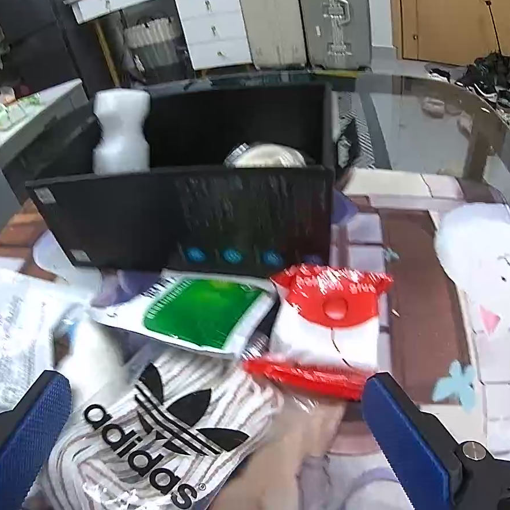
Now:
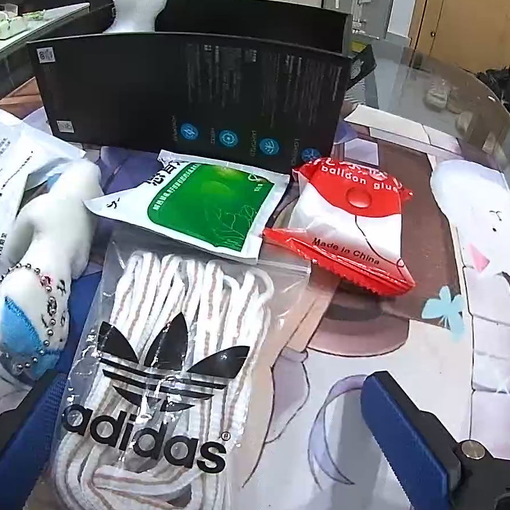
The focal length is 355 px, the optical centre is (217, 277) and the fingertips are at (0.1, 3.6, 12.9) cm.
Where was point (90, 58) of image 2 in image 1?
[88, 198]
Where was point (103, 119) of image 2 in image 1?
[113, 247]
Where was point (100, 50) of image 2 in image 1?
[96, 192]
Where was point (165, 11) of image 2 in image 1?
[151, 116]
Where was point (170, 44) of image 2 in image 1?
[159, 182]
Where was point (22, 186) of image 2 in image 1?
[50, 341]
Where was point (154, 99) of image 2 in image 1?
[157, 230]
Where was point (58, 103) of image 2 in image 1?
[68, 237]
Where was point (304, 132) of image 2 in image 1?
[303, 243]
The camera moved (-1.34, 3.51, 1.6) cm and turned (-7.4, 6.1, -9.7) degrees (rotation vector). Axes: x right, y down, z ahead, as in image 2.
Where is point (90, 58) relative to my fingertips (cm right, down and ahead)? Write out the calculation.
Same point in image 1: (88, 198)
Lens distortion: too large to triangulate
Depth ≈ 15.0 cm
Right of the camera ≈ -6.6 cm
Down from the camera ≈ -11.4 cm
Offset = (right, down, depth) - fingertips = (-6.6, -11.4, 15.0) - (0.1, 3.6, 12.9) = (-6.7, -15.0, 2.1) cm
Between the fingers? no
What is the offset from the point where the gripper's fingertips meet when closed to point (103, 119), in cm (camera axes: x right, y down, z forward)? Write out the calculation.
Same point in image 1: (113, 247)
Lens distortion: too large to triangulate
Depth ≈ 18.3 cm
Right of the camera ≈ -6.6 cm
Down from the camera ≈ -9.2 cm
Offset = (right, down, depth) - fingertips = (-6.6, -9.2, 18.3) - (0.1, 3.6, 12.9) = (-6.7, -12.8, 5.4) cm
Between the fingers? no
